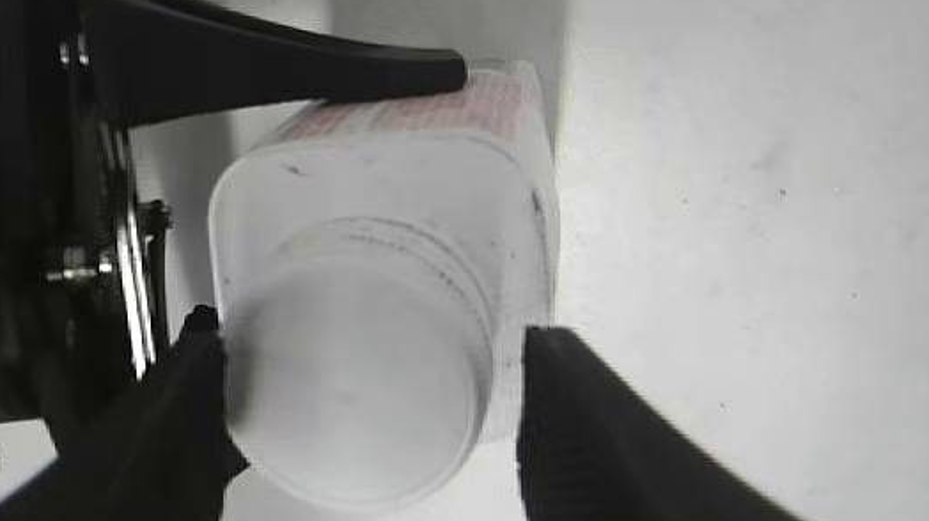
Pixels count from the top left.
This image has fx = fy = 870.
Can I get the width of the white cap (millimeters)?
Answer:
35 mm
